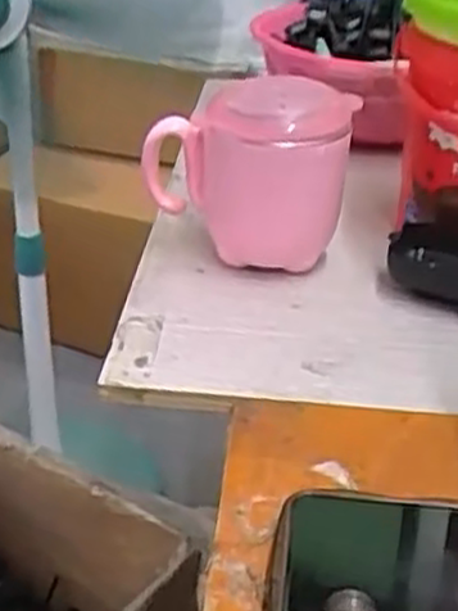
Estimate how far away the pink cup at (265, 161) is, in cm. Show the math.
Edge pixels: (140, 164), (347, 164)
True span ≈ 11.7 cm
Span in the image = 347 - 140 = 207 px
Focal length ≈ 930 px
Distance from the camera = focal length × true span / span in the image = 930 × 11.7 / 207 = 52.6 cm
